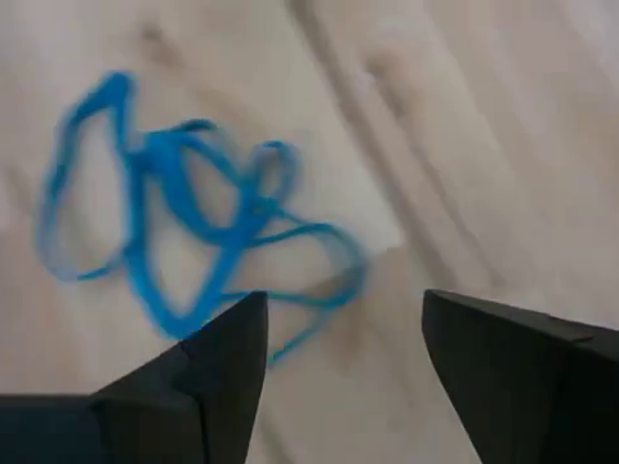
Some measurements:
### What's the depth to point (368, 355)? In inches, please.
5.4 inches.

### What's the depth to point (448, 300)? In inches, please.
3.7 inches.

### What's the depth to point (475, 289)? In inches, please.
5.4 inches.

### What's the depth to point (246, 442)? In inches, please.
3.4 inches.

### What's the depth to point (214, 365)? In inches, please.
2.7 inches.

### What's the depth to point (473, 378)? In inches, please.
3.0 inches.

